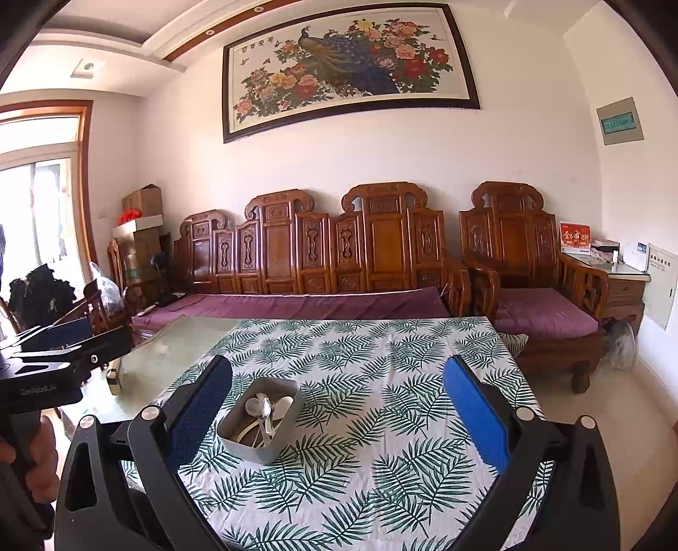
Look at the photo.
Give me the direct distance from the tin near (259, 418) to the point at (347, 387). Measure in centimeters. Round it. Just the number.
23
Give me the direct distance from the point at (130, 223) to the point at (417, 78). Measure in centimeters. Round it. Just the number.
236
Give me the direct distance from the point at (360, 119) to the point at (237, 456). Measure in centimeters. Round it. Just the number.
174
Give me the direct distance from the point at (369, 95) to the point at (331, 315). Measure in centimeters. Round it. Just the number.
137
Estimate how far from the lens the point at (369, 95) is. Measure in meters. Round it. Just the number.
1.32
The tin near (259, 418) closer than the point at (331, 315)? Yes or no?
Yes
